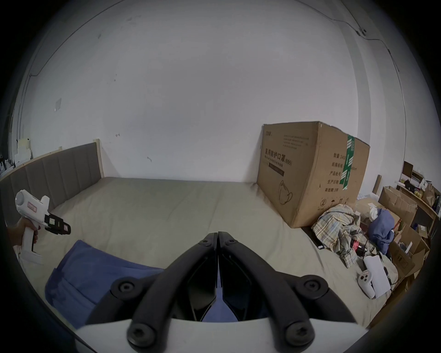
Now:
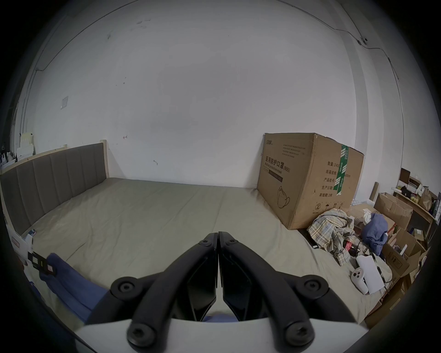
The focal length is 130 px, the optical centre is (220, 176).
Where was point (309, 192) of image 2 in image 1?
[314, 187]
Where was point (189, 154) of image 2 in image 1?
[184, 149]
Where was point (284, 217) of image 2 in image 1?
[287, 214]
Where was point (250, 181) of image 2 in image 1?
[250, 175]
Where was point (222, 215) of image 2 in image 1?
[219, 213]
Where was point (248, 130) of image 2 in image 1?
[245, 121]
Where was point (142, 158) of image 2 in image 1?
[136, 155]
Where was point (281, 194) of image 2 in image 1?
[283, 189]
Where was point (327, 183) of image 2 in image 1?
[333, 177]
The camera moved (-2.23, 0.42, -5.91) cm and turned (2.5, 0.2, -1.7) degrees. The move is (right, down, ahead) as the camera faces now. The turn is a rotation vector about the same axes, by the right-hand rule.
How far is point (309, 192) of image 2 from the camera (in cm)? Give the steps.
In image 1: (314, 187)
Lens distortion: too large to triangulate
Estimated depth ≈ 53.4 cm
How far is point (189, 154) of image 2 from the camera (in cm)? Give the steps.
In image 1: (184, 149)
Lens distortion: small
Without the rotation = (184, 149) rotated by (-2.5, -0.2, 1.7) degrees = (185, 154)
Parallax in x = 185 - 189 = -4 px, too small to triangulate
Estimated depth ≈ 106.0 cm
